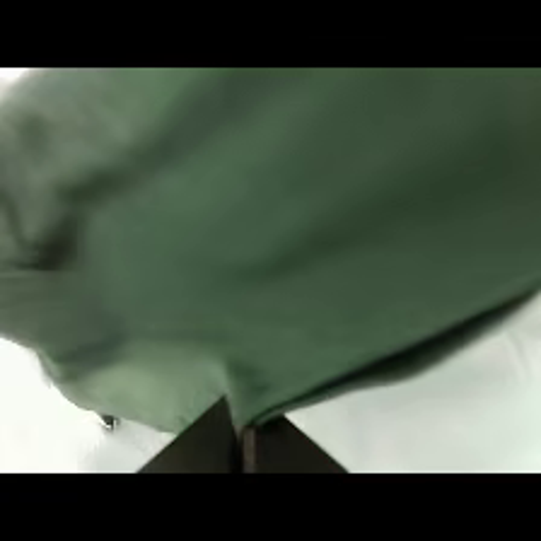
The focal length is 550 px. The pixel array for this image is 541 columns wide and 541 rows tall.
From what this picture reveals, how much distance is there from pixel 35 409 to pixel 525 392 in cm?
61.6

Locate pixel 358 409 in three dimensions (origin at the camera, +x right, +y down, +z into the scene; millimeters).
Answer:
(75, 66, 336)

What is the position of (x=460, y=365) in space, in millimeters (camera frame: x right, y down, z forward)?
(115, 33, 282)

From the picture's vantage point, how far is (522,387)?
25.9cm

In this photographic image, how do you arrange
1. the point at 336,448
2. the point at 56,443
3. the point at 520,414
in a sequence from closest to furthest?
1. the point at 520,414
2. the point at 336,448
3. the point at 56,443

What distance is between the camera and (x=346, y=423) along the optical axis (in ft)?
1.14

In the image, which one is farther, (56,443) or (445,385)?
(56,443)

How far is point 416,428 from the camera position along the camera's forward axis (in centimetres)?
30.8

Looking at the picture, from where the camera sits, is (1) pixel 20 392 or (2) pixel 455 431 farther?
(1) pixel 20 392

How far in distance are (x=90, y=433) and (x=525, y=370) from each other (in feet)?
1.66

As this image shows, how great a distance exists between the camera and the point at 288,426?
16.0cm

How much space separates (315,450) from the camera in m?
0.14

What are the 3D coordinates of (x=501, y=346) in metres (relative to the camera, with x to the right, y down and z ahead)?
(0.127, 0.022, 0.265)

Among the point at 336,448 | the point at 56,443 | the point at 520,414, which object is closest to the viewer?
the point at 520,414

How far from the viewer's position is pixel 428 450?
305mm

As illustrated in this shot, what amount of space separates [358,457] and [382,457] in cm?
1.8

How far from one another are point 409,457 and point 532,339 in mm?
102

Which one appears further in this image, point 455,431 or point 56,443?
point 56,443

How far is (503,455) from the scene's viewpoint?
0.27 m

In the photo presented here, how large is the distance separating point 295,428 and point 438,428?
0.559ft

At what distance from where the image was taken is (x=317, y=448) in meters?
0.14

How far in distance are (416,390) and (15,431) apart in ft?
1.99

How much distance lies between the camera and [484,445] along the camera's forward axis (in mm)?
280
